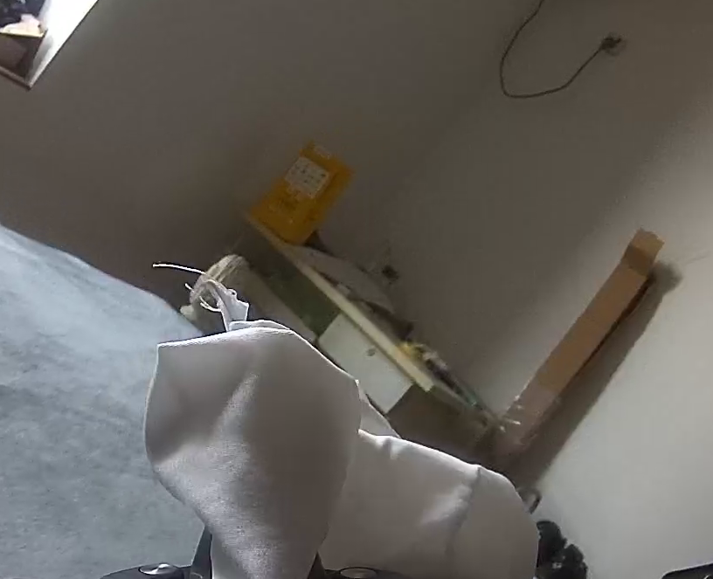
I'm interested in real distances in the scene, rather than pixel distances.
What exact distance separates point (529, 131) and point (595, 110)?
25.0 cm

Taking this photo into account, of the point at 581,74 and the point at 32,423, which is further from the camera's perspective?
the point at 581,74

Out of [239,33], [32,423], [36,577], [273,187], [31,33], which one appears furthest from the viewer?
[273,187]

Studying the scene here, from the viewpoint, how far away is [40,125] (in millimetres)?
1463

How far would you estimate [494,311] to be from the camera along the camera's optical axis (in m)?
2.00

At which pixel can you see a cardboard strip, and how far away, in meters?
(589, 339), 1.772 meters

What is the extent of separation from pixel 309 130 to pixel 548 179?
78.3 cm

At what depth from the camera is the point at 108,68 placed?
150.3 cm

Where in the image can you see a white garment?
(257, 461)

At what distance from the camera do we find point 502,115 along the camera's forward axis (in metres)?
2.26

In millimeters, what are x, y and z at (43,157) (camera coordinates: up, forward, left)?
(358, 1506, 775)

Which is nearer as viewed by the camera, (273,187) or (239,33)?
(239,33)

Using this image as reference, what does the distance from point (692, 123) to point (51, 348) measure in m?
1.99

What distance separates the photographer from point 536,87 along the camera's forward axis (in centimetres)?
222.3

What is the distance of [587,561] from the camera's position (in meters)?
1.58

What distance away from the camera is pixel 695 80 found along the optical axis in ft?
6.34

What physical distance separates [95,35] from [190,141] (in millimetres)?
426

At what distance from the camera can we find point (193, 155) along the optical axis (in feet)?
5.85

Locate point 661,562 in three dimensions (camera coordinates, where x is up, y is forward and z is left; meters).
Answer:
(-0.678, 1.493, -0.833)
